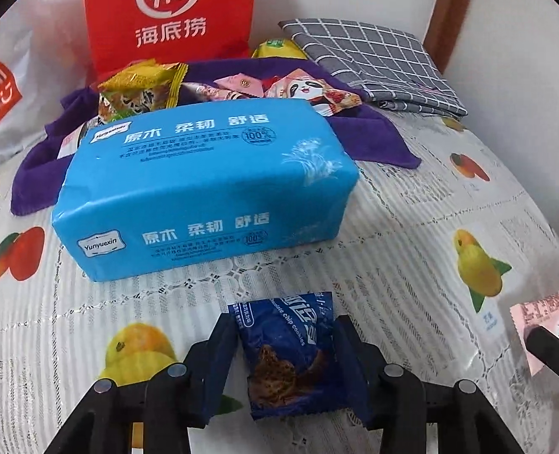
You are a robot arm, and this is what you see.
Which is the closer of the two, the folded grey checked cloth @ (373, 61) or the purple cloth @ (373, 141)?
the purple cloth
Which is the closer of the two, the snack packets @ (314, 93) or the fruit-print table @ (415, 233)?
the fruit-print table
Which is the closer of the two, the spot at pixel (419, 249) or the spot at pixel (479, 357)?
the spot at pixel (479, 357)
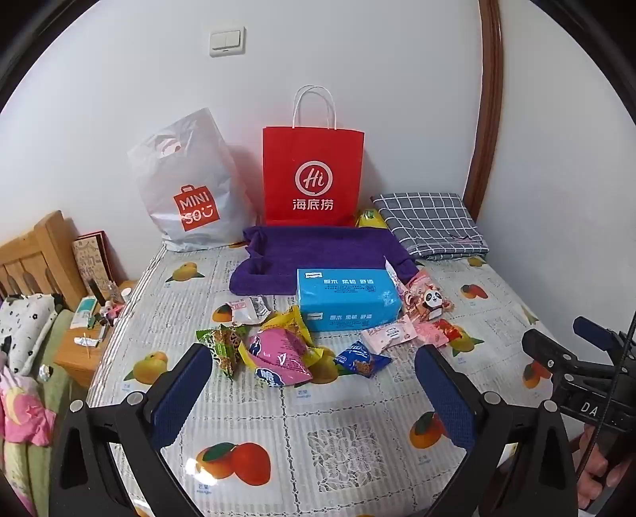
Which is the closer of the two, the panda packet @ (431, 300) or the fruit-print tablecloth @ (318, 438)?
the fruit-print tablecloth
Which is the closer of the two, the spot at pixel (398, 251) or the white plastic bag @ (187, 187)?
the white plastic bag @ (187, 187)
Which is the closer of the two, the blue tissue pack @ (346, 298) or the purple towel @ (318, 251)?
the blue tissue pack
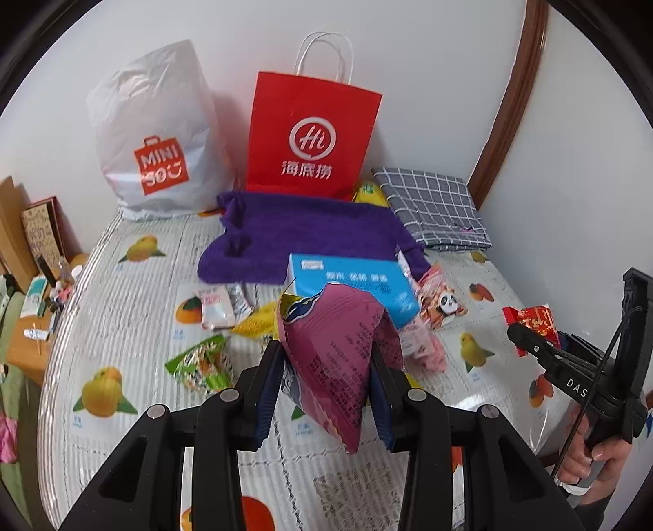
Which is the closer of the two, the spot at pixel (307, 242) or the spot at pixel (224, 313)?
the spot at pixel (224, 313)
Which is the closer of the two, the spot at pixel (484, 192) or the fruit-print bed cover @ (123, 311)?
the fruit-print bed cover @ (123, 311)
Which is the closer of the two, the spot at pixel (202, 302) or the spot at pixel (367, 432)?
the spot at pixel (367, 432)
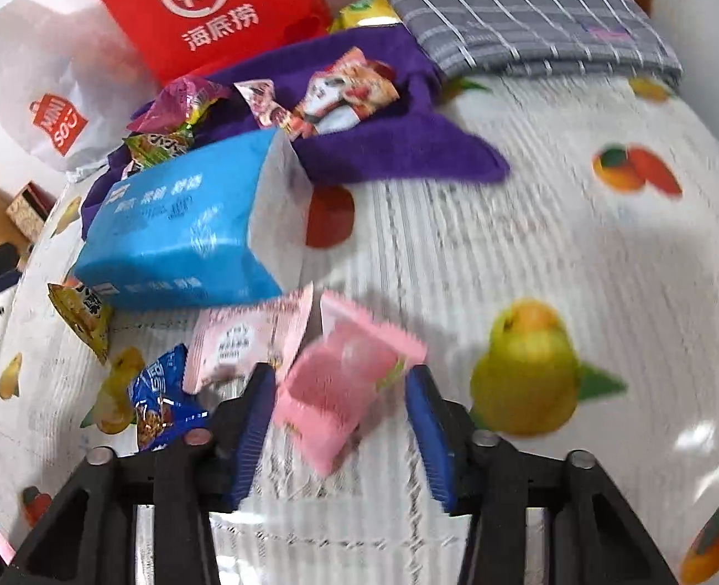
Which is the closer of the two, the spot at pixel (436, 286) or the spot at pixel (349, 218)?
the spot at pixel (436, 286)
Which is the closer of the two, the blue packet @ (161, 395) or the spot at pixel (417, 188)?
the blue packet @ (161, 395)
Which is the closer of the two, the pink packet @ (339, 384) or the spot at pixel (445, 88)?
the pink packet @ (339, 384)
